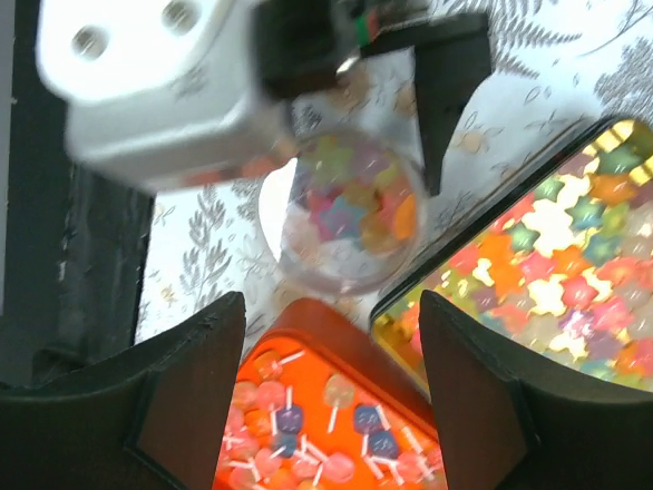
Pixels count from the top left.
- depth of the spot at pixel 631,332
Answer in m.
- 0.251 m.
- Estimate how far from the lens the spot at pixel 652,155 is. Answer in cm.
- 22.7 cm.
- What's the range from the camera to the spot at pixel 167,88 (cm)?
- 8.1 cm.
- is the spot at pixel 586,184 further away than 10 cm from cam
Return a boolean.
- True
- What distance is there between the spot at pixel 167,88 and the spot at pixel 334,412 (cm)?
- 27.8 cm.
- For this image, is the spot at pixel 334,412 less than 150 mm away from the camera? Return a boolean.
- False
